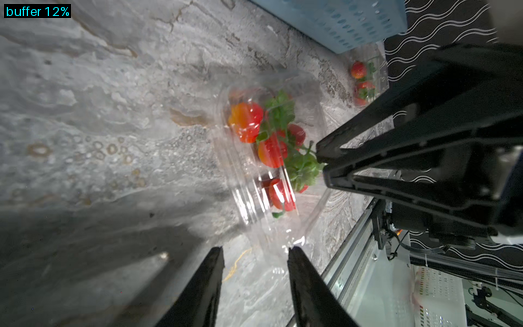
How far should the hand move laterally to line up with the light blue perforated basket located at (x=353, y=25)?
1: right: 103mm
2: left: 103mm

1

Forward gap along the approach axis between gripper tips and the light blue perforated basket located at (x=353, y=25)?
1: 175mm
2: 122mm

1

